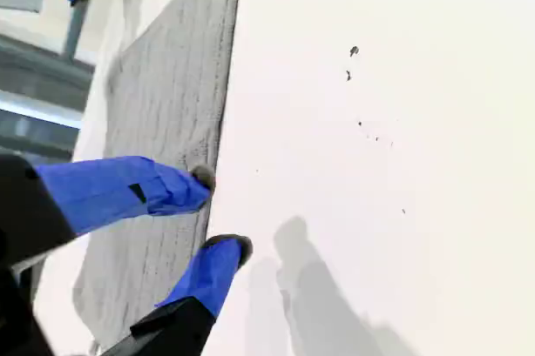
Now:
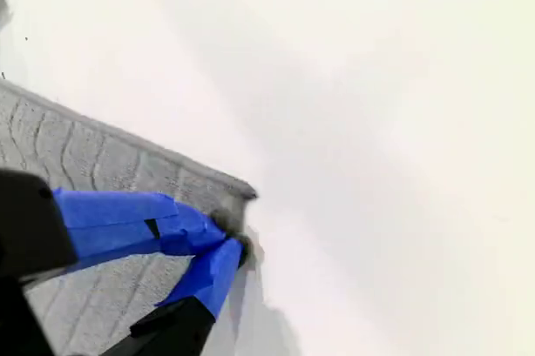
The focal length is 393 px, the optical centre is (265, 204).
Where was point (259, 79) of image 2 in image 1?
out of view
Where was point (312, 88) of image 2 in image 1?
out of view
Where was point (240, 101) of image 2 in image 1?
out of view
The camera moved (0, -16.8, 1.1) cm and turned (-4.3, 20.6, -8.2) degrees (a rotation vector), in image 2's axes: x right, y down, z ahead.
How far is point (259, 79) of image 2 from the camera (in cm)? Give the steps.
Same point in image 1: out of view, so can't triangulate
Estimated depth: about 14.6 cm
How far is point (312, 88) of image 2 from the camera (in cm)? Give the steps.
Same point in image 1: out of view, so can't triangulate
Estimated depth: about 13.5 cm
